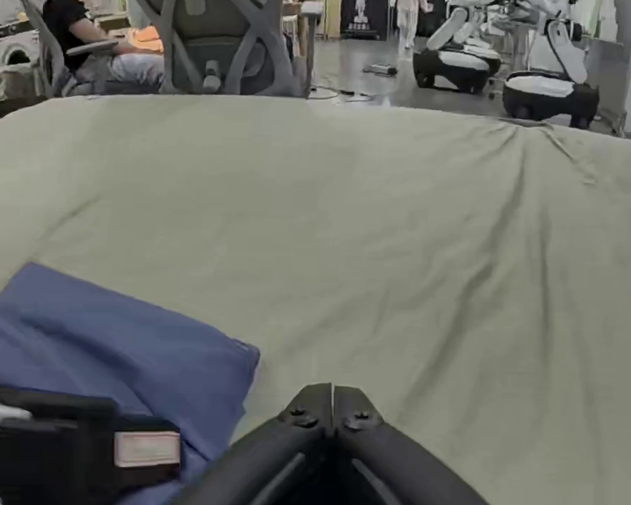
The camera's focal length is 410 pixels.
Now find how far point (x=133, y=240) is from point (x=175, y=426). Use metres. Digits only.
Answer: 0.292
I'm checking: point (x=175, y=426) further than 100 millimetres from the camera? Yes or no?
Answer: Yes.
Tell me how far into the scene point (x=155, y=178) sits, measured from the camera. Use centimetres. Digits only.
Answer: 60.1
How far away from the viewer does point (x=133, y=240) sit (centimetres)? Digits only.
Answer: 45.1
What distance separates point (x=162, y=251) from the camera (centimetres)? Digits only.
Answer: 43.4
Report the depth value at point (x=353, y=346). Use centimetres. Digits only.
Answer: 32.0
